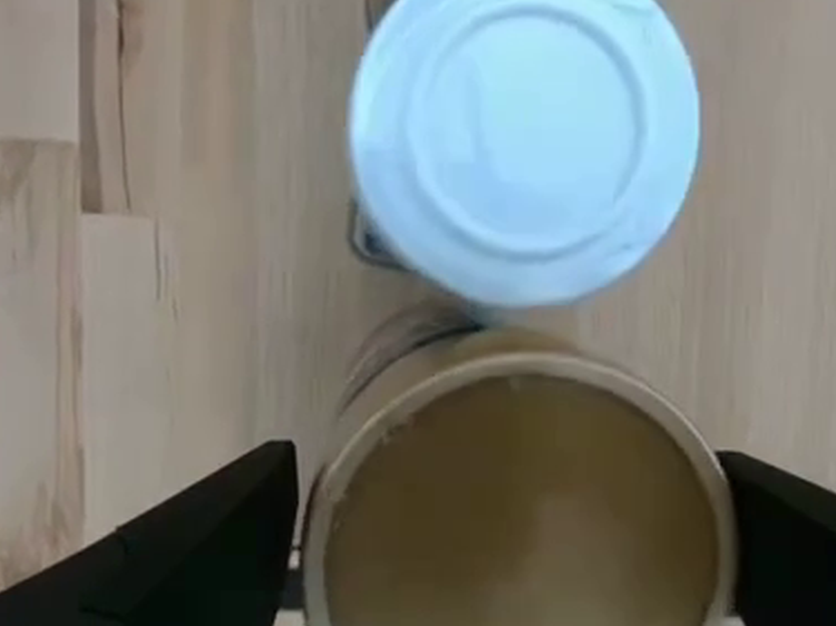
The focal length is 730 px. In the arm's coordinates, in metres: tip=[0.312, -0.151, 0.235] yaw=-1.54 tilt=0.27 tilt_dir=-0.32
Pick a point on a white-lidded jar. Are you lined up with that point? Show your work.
White-lidded jar: at (527, 121)
Going straight down, the gripper lands at: (509, 478)
Gap right in the image ≈ 0.000 m
Gap up in the image ≈ 0.050 m
Image right, in the arm's axes = (cos(yaw), sin(yaw)) = (cos(-1.54), sin(-1.54)) = (0.031, -1.000)
Image up, in the arm's axes = (-sin(yaw), cos(yaw)) = (1.000, 0.031)
Move = gap right * image right + gap up * image up = 0.000 * (0.031, -1.000) + 0.050 * (1.000, 0.031) = (0.050, 0.002) m
Target = tip + move = (0.312, -0.151) + (0.050, 0.002) = (0.362, -0.149) m
Length of the move = sqrt(0.050^2 + 0.002^2) = 0.050 m
Lined up (within 0.02 m)? 0.050 >= 0.02, so no
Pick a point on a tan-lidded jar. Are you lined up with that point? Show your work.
Tan-lidded jar: at (518, 533)
Going straight down, the gripper lands at: (509, 478)
Gap right in the image ≈ -0.001 m
Gap up in the image ≈ -0.002 m
Image right, in the arm's axes = (cos(yaw), sin(yaw)) = (cos(-1.54), sin(-1.54)) = (0.031, -1.000)
Image up, in the arm's axes = (-sin(yaw), cos(yaw)) = (1.000, 0.031)
Move = gap right * image right + gap up * image up = -0.001 * (0.031, -1.000) + (-0.002) * (1.000, 0.031) = (-0.002, 0.001) m
Target = tip + move = (0.312, -0.151) + (-0.002, 0.001) = (0.310, -0.150) m
Length of the move = sqrt((-0.002)^2 + 0.001^2) = 0.002 m
Lined up (within 0.02 m)? 0.002 < 0.02, so yes
